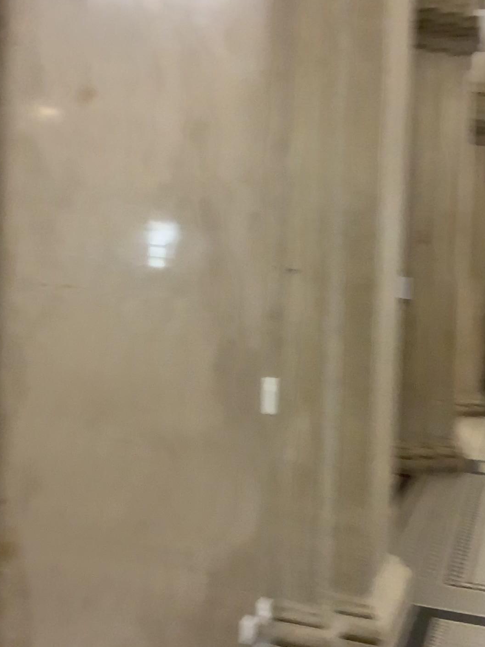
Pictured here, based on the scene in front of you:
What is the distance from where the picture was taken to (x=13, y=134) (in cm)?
142

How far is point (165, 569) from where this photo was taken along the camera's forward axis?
2.10 meters

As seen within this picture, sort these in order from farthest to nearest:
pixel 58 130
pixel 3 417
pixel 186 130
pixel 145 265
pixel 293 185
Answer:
pixel 293 185, pixel 186 130, pixel 145 265, pixel 58 130, pixel 3 417

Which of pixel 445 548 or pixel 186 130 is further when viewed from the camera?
pixel 445 548

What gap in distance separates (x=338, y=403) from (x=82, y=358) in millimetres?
1679

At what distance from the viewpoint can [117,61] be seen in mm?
1753

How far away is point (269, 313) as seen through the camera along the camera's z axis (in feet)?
9.34

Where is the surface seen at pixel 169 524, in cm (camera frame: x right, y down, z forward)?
(-21, 57, 211)

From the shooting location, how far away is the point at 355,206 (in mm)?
3146

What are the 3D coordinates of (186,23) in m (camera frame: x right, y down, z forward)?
(-0.16, -0.85, 2.10)

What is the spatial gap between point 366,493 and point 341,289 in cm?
88

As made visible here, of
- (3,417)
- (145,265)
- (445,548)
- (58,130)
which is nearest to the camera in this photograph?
(3,417)

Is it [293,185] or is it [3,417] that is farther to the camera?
[293,185]

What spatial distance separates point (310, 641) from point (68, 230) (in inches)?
85.7

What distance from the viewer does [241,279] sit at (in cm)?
258

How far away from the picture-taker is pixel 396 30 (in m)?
3.19

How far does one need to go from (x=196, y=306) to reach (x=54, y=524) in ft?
2.78

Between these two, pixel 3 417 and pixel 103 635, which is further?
pixel 103 635

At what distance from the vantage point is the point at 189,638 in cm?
228

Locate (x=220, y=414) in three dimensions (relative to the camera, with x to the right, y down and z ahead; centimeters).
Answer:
(-7, 30, 244)

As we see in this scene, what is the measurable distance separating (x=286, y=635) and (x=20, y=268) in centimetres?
218

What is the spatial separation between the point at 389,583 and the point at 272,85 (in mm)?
2159

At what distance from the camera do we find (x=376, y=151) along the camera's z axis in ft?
10.4
